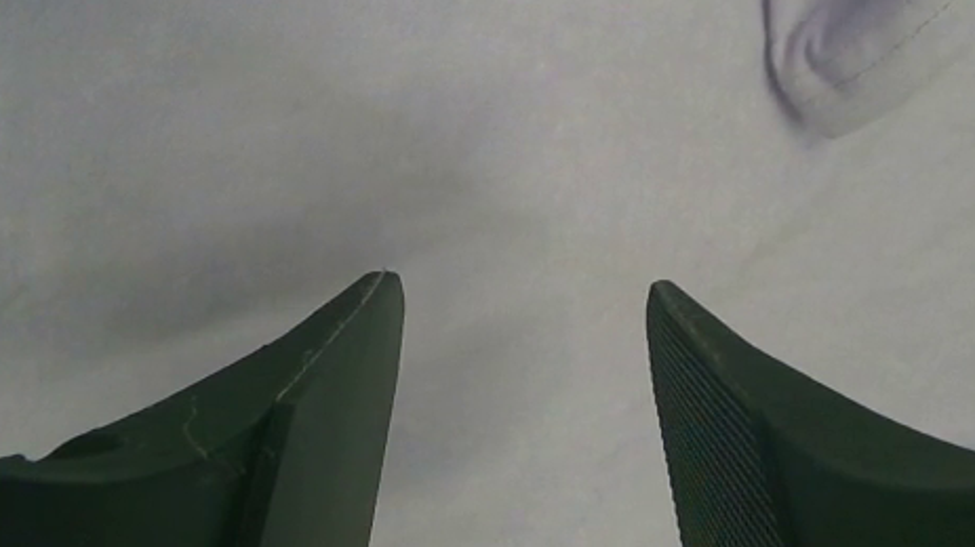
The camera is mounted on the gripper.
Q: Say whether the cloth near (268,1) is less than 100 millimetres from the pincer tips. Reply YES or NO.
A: YES
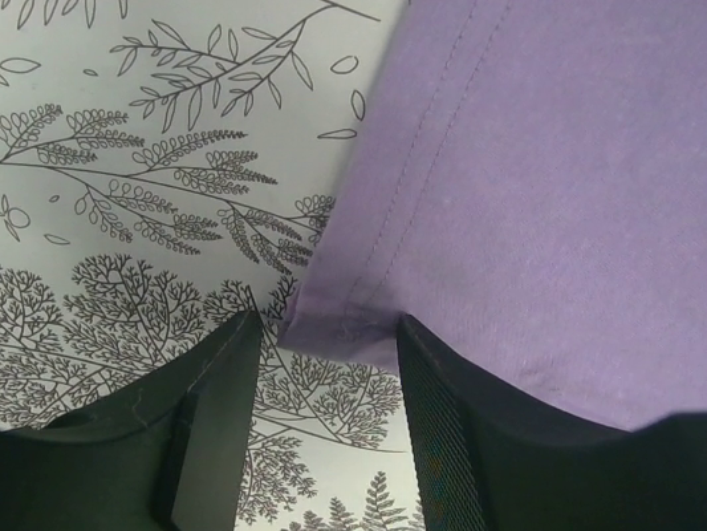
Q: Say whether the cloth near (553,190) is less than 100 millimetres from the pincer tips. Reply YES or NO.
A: YES
